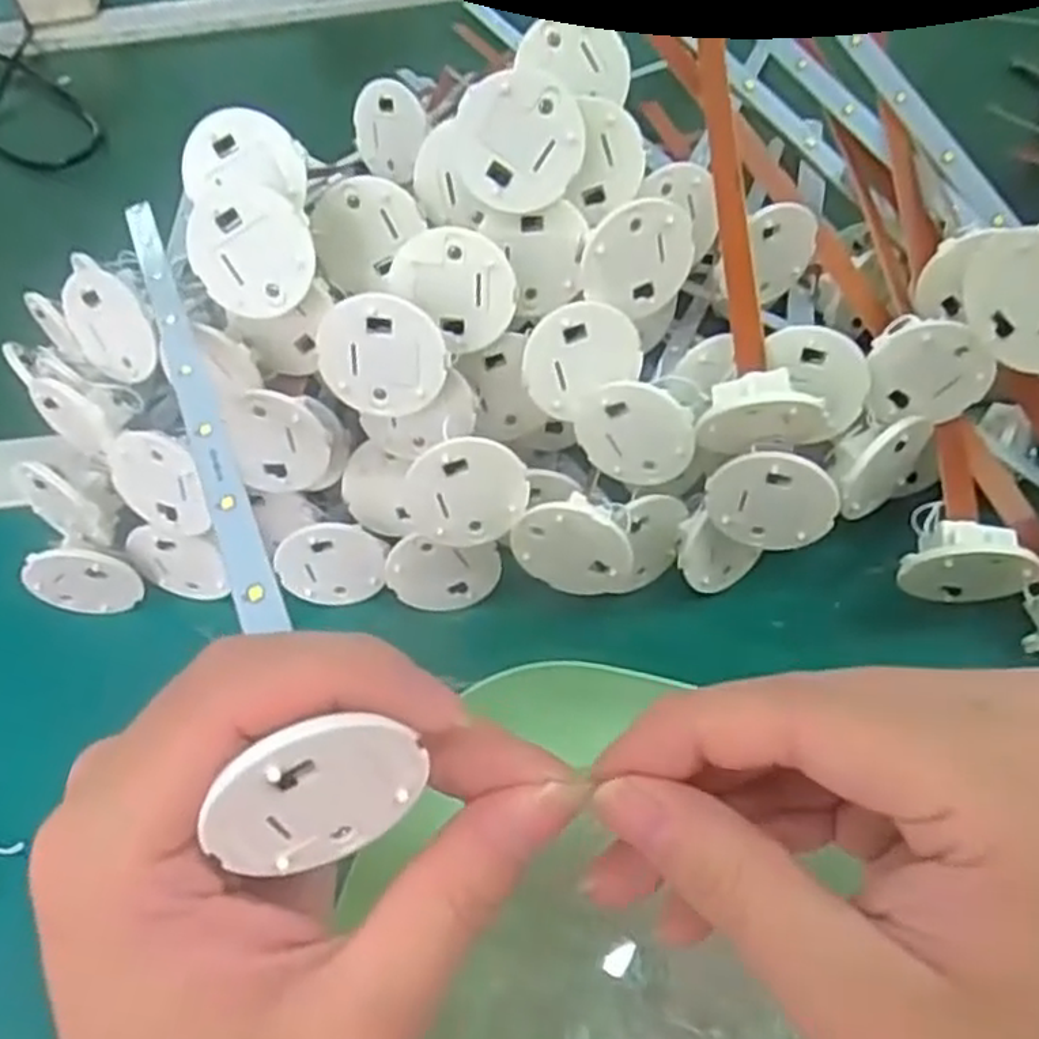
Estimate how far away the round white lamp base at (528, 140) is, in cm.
26.8
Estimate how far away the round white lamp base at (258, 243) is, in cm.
26.8
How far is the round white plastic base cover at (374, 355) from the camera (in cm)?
26.8
